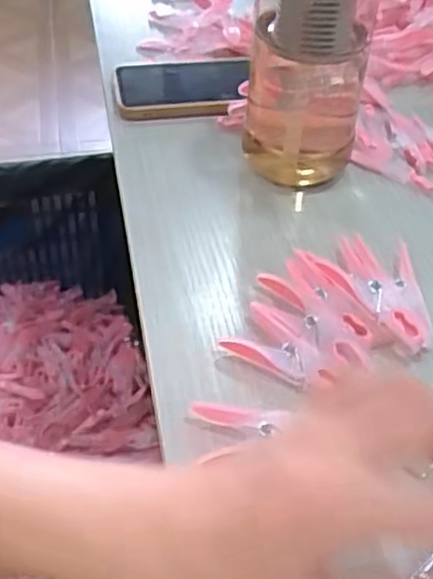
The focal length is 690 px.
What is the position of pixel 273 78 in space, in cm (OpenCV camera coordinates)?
(4.0, -14.8, 47.5)

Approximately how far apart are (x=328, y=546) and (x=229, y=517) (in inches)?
1.33

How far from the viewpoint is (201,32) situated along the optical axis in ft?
2.100

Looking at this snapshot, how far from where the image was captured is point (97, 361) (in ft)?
3.503

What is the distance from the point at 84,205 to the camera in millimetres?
1155

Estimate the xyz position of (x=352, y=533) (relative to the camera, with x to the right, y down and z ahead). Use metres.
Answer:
(0.045, 0.080, 0.231)

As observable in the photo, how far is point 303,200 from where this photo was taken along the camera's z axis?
0.491 metres

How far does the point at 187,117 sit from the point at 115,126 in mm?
59

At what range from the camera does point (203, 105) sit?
1.832 ft

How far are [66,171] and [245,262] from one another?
71.5 cm

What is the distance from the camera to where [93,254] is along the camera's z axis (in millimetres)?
1213

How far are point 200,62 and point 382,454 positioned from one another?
1.494ft

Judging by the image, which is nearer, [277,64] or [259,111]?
[277,64]

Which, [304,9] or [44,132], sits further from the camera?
[44,132]

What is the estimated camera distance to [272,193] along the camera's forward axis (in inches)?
19.55

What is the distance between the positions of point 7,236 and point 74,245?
11.0 centimetres

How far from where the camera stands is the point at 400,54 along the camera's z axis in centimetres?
60.0

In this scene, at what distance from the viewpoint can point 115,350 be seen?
108.6 centimetres

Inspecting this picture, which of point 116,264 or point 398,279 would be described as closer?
point 398,279

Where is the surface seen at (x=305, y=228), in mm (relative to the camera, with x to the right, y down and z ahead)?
(62, -42, 473)

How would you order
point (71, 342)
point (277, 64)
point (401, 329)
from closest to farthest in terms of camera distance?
1. point (401, 329)
2. point (277, 64)
3. point (71, 342)

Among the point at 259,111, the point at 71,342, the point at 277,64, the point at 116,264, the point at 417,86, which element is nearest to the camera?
the point at 277,64
